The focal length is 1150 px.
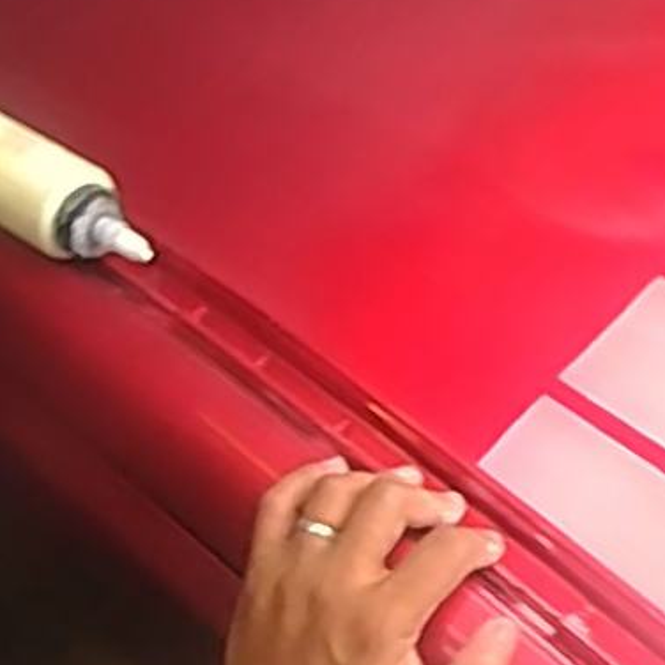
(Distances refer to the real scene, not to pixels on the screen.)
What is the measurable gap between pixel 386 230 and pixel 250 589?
242 mm

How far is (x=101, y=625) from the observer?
8.006 ft

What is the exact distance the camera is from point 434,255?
67.0 cm

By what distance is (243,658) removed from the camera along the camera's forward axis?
1.721 feet

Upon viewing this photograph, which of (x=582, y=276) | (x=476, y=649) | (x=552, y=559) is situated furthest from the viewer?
(x=582, y=276)

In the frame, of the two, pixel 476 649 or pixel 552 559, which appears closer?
pixel 476 649

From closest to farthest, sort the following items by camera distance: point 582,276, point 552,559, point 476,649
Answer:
1. point 476,649
2. point 552,559
3. point 582,276

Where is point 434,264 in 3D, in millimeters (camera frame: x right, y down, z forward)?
(59, -40, 669)

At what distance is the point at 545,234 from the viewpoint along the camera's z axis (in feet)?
2.195

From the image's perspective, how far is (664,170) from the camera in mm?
681

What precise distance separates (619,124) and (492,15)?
0.375 ft

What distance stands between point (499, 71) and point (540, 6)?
0.068 meters

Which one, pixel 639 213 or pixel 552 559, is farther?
pixel 639 213

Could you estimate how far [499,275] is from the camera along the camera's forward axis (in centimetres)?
66.9

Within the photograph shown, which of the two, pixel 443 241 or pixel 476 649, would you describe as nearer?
pixel 476 649

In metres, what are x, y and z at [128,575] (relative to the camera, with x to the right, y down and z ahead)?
(-0.436, 0.519, 2.435)

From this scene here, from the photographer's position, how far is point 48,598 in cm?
240.2

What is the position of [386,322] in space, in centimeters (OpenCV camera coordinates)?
(3.1, -0.6, 66.0)

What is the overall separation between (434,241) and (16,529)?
180.1 centimetres

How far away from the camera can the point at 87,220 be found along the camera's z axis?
0.611 m

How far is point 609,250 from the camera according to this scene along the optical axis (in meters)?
0.666

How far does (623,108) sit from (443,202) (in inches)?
4.92

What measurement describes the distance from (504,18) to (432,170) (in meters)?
0.129
